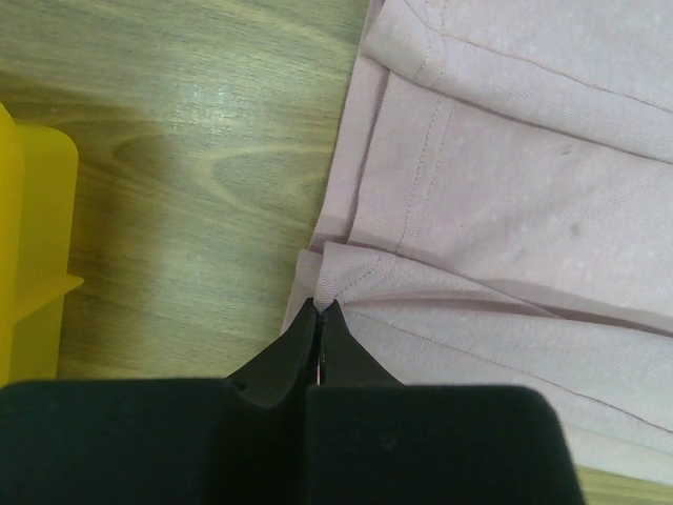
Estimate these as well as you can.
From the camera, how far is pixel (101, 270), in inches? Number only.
6.3
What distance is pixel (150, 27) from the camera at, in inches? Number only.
5.4
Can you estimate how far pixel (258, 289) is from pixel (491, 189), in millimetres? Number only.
98
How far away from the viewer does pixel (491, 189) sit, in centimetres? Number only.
15.4
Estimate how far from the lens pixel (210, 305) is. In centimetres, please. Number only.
16.5
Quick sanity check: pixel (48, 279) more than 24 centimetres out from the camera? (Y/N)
N
